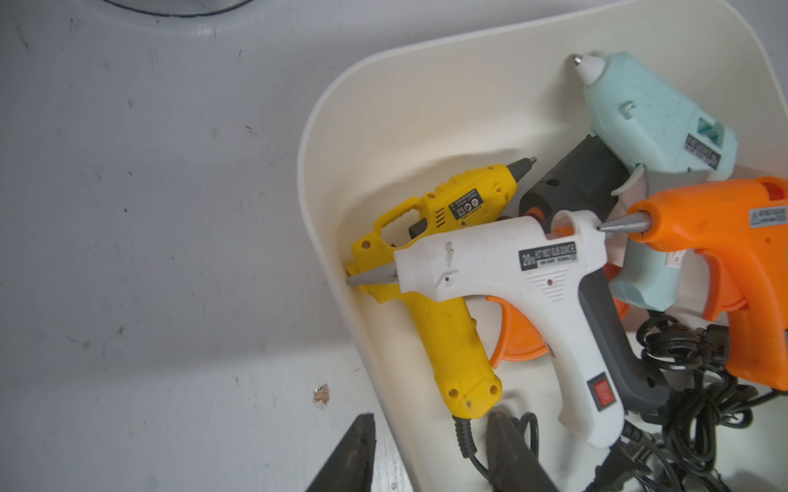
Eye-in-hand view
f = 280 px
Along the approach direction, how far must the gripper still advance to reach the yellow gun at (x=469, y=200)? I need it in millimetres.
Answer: ~84 mm
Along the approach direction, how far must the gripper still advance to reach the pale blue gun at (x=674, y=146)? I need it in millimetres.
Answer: ~90 mm
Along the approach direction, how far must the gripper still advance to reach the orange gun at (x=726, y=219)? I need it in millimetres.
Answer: ~57 mm
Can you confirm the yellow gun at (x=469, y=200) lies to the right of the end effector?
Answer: Yes
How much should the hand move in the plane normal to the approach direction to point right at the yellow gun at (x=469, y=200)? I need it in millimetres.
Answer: Right: 36 mm, up: 44 mm
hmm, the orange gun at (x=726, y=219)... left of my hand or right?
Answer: Right
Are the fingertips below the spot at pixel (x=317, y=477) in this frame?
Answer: No
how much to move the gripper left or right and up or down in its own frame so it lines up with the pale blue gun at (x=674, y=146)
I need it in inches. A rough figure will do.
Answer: Right: 6 in, up: 3 in
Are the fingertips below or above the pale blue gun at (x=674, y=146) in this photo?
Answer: Below
